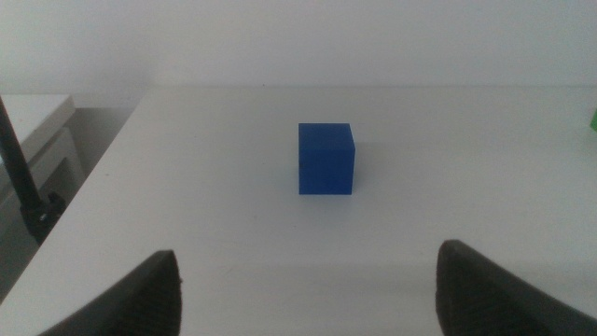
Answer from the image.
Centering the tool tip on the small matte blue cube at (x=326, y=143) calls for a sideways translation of 0.022 m right.
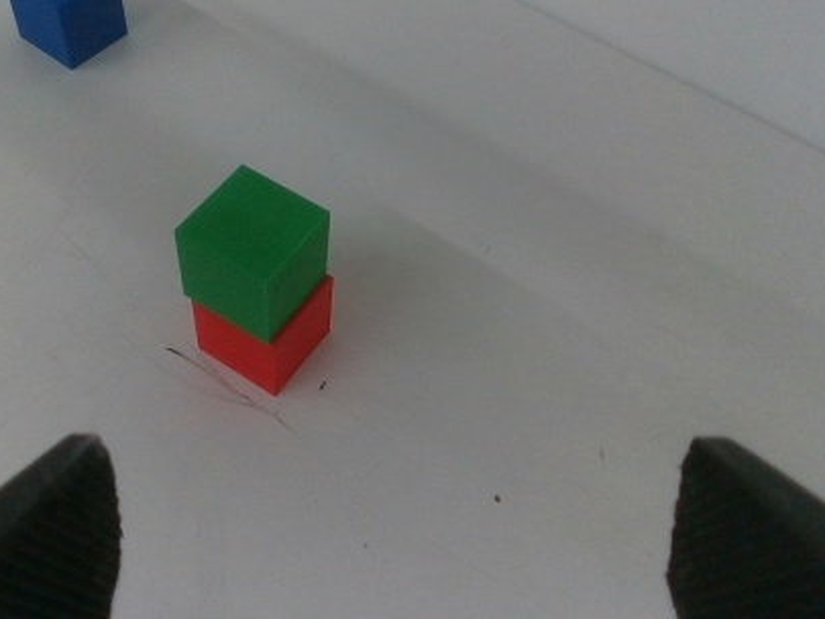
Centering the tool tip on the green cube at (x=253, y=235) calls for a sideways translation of 0.051 m left.
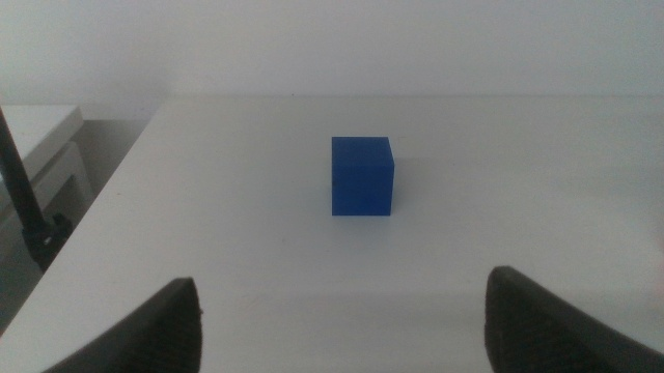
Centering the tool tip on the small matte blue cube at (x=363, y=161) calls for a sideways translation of 0.022 m right.
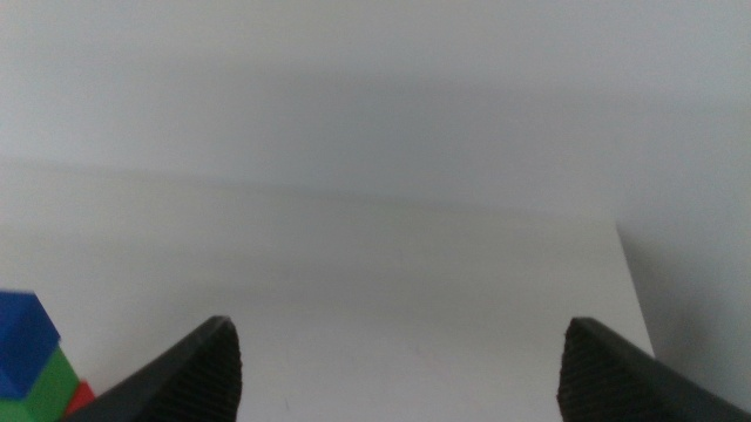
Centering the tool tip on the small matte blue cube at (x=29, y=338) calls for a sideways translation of 0.236 m left.
